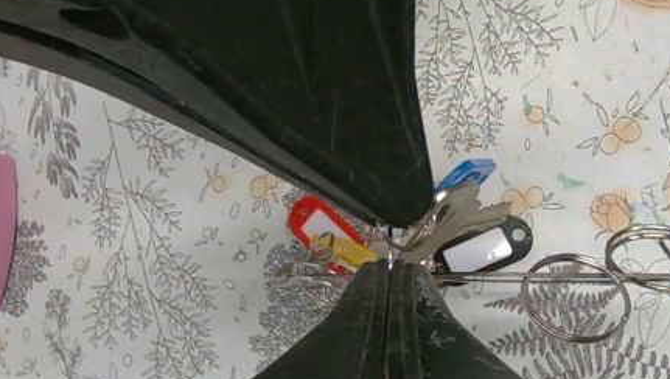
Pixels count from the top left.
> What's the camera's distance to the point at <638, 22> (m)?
0.296 meters.
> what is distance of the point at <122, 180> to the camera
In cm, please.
38.9 centimeters.
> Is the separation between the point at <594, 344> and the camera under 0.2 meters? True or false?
False.
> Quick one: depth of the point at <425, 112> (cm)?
32.9 centimeters.
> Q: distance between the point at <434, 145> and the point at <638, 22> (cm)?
11.1 centimeters.
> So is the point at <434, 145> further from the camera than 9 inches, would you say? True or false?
True.
